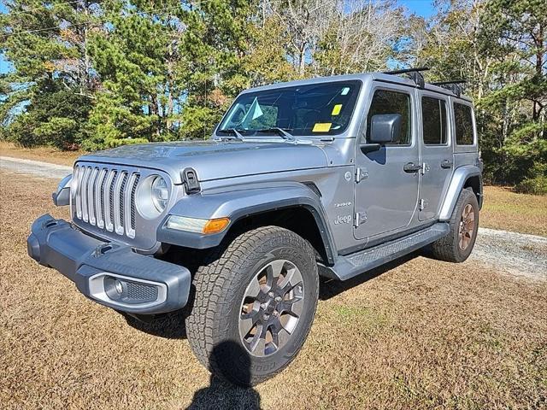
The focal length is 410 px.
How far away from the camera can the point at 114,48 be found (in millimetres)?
16594

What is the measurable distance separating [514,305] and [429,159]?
5.19 feet

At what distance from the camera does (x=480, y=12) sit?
16.7 m

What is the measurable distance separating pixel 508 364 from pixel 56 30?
32194mm

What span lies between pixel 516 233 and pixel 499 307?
145 inches

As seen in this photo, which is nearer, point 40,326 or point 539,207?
point 40,326

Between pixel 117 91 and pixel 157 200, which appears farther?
pixel 117 91

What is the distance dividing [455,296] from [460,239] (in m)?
1.22

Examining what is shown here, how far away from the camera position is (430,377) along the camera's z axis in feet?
8.54

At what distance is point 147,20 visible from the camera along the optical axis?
1653cm

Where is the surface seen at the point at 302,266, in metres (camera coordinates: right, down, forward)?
(0.20, 0.41, 2.71)

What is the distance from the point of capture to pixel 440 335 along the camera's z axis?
3.13 meters

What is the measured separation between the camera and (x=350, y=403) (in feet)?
7.70

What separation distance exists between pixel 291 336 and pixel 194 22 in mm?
15991

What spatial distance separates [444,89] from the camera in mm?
4691

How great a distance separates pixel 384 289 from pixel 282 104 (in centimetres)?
206

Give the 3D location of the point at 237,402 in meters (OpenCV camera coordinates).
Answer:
(-0.21, 1.15, 2.37)

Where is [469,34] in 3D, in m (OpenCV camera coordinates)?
(8.50, -7.38, 17.70)

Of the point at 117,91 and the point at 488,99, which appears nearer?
the point at 488,99

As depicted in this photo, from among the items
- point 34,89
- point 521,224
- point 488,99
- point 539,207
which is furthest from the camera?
point 34,89

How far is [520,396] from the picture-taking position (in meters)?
2.44

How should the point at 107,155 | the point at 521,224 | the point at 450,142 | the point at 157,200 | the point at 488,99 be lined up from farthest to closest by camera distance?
the point at 488,99, the point at 521,224, the point at 450,142, the point at 107,155, the point at 157,200

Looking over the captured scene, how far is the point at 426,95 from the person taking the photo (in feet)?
13.9
